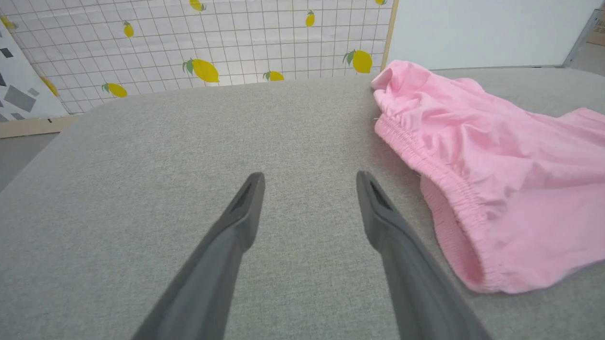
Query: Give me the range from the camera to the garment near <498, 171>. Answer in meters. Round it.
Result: 0.18 meters, roughly.
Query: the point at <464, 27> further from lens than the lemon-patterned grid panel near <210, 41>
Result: yep
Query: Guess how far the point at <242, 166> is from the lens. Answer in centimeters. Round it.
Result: Depth: 24 centimeters.
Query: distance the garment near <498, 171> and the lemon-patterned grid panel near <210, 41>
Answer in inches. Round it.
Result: Somewhere around 34 inches.
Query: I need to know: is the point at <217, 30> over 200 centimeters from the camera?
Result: nope
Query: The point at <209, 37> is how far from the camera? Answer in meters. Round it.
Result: About 0.76 meters.
